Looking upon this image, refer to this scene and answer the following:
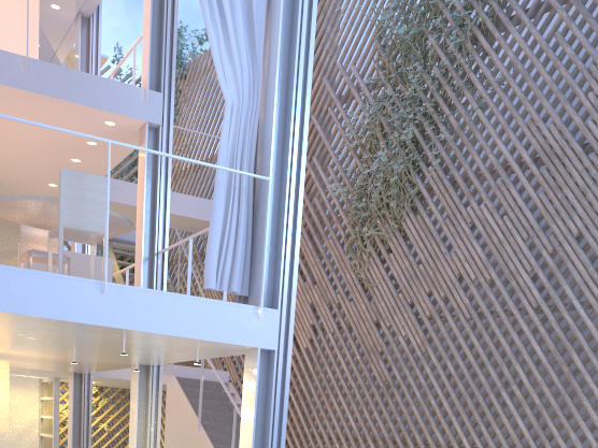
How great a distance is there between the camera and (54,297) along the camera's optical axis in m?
3.64

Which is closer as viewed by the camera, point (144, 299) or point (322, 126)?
point (144, 299)

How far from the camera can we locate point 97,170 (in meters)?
7.00

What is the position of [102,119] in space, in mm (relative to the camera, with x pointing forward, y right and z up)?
(5958, -1127, 526)

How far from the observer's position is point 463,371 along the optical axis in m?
5.48

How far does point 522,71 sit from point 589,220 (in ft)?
3.41

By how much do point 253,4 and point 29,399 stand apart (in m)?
5.75

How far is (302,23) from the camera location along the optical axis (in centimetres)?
428

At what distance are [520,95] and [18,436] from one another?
5.69 meters

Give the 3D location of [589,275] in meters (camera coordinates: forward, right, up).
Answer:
(4.86, 1.48, -0.23)

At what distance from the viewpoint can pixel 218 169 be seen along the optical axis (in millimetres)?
4128

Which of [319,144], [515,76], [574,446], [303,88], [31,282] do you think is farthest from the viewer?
[319,144]

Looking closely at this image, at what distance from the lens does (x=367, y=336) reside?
6.37m

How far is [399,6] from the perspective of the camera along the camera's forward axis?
7157mm

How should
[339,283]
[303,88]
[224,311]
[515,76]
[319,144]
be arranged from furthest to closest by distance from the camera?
[319,144] > [339,283] > [515,76] > [303,88] > [224,311]

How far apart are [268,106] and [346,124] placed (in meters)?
2.82

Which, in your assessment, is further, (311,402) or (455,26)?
(311,402)

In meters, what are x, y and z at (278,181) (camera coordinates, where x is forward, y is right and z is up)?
(4.21, -0.09, 0.16)

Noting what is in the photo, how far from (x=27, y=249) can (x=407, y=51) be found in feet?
10.0

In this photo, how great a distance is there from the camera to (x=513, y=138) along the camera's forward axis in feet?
18.3

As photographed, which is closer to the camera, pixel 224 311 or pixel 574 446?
pixel 224 311

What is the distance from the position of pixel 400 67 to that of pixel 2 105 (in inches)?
98.3

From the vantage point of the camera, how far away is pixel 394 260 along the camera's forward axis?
629 cm
